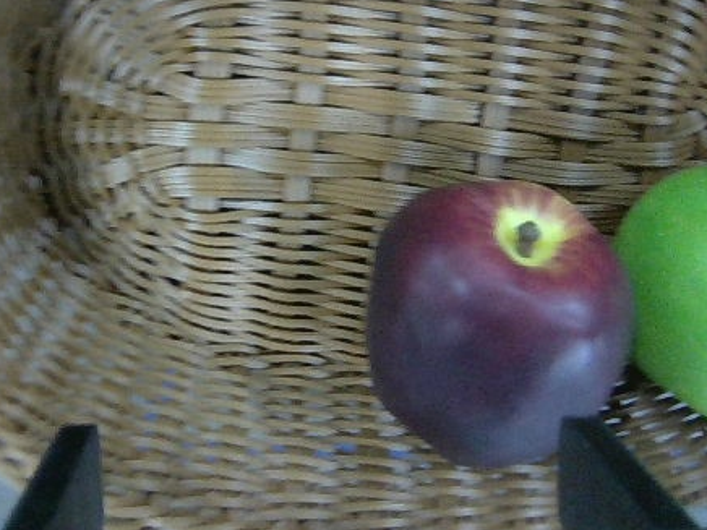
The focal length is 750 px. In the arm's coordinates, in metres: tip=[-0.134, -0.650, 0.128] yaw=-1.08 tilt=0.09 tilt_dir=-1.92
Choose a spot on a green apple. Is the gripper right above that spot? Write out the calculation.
Green apple: pixel (699, 243)
Going straight down, the gripper lands at: (283, 272)
Offset right in the picture ≈ 0.124 m
Offset up in the picture ≈ 0.018 m
Picture right, in the arm's axes = (cos(yaw), sin(yaw)) = (cos(-1.08), sin(-1.08)) = (0.471, -0.882)
Picture up, in the arm's axes = (-sin(yaw), cos(yaw)) = (0.882, 0.471)
Move = offset right · picture right + offset up · picture up = 0.124 · (0.471, -0.882) + 0.018 · (0.882, 0.471) = (0.074, -0.101) m
Target = tip + move = (-0.134, -0.650) + (0.074, -0.101) = (-0.060, -0.751) m
Distance to move = √(0.074² + (-0.101)²) = 0.125 m
Lined up (within 0.02 m)? 0.125 ≥ 0.02, so no
